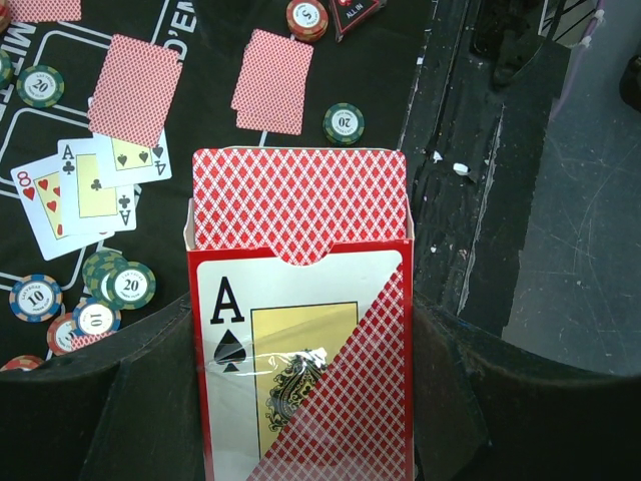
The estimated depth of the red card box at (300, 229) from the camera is 4.4 in.
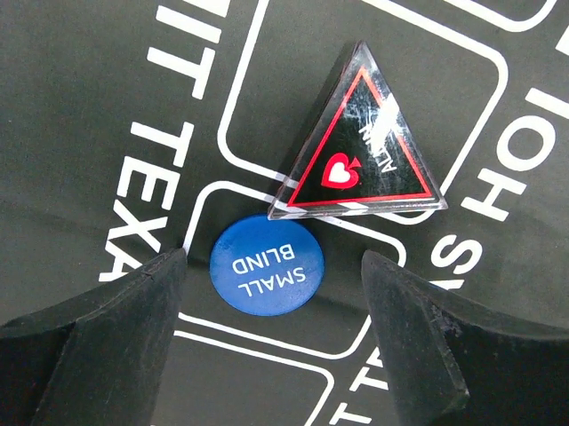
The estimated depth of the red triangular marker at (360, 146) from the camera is 5.1 in.
